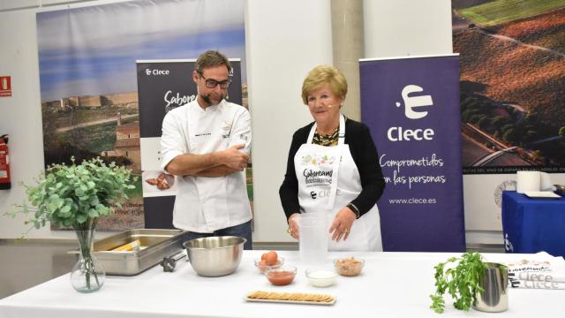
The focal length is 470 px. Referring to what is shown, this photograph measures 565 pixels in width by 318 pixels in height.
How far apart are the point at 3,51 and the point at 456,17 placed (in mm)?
5268

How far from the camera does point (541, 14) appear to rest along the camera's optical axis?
4129 mm

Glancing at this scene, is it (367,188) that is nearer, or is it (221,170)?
(367,188)

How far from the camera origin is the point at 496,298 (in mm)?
1358

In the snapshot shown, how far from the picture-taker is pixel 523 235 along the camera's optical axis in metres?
3.17

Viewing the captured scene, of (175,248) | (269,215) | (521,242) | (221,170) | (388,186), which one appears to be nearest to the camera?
(175,248)

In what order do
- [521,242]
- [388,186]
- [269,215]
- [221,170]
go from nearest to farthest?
[221,170] → [521,242] → [388,186] → [269,215]

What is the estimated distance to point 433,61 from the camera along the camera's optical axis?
3.68 metres

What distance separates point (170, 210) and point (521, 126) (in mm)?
3233

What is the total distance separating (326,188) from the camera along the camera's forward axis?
236cm

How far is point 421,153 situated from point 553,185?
1.06 metres

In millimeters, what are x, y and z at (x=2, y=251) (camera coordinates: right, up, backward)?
(-3447, -1135, -5777)

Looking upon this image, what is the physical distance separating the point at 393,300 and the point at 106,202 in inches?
42.2

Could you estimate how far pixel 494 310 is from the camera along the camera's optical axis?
4.47ft

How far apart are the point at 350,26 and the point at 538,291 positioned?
3337 mm

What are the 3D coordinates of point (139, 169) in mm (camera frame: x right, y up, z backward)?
(-1621, -115, -5340)

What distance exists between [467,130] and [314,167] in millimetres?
2517

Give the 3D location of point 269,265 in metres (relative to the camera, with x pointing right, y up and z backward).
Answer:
(-0.05, -0.41, -1.83)

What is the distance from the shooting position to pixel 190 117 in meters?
2.84

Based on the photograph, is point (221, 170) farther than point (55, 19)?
No

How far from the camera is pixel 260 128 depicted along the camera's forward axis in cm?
491

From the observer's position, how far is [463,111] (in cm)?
432

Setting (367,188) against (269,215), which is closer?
(367,188)
